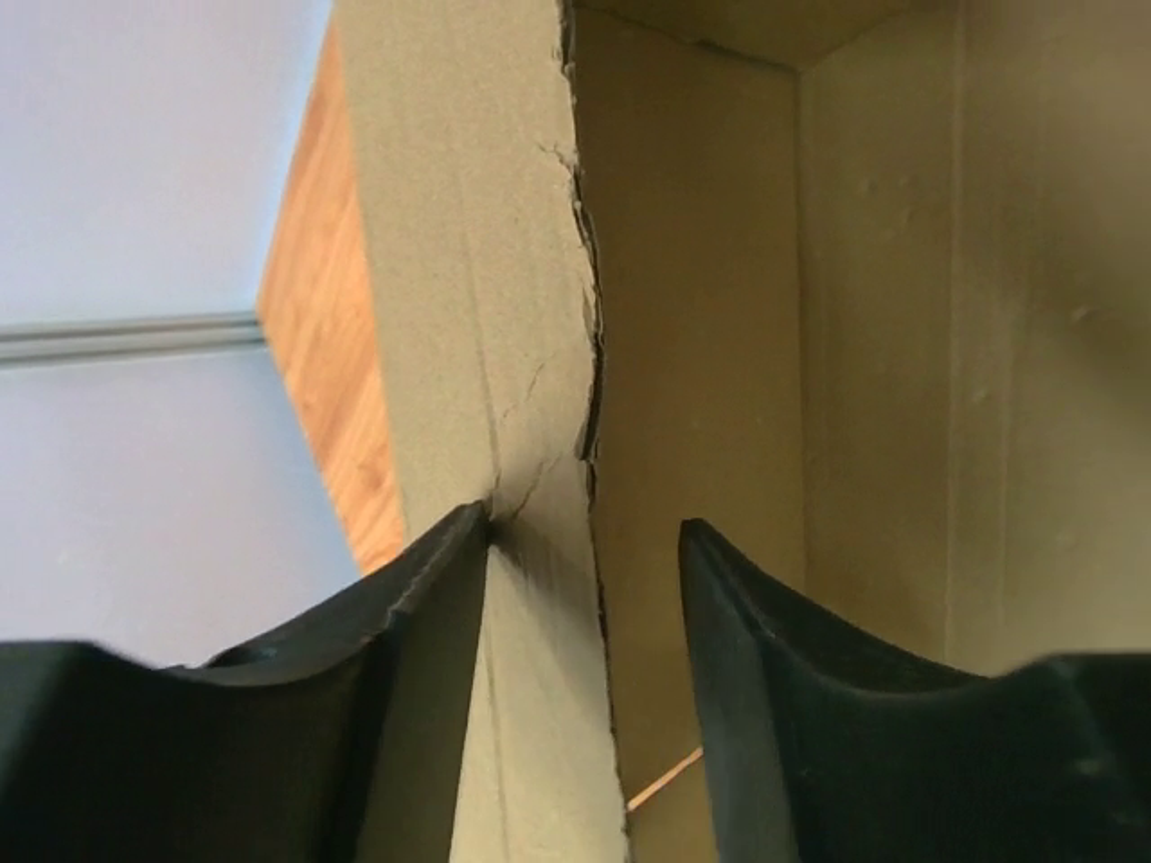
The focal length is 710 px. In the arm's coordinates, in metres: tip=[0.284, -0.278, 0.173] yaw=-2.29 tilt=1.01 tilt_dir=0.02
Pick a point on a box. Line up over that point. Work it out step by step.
Box: at (820, 301)
Where the gripper would land: (582, 525)
Error right in the image ≈ -0.037 m (measured in the arm's xy plane; from this camera angle, the point appears right of the landing spot)
Error up in the image ≈ 0.048 m
Image right, in the arm's axes = (cos(yaw), sin(yaw)) = (cos(-2.29), sin(-2.29)) = (-0.659, -0.752)
Image up, in the arm's axes = (-sin(yaw), cos(yaw)) = (0.752, -0.659)
Move = error right × image right + error up × image up = -0.037 × (-0.659, -0.752) + 0.048 × (0.752, -0.659) = (0.060, -0.004) m
Target = tip + move = (0.284, -0.278) + (0.060, -0.004) = (0.344, -0.282) m
Length of the move = √(0.060² + (-0.004)²) = 0.060 m
Lined up already (within 0.02 m)? 0.060 ≥ 0.02, so no
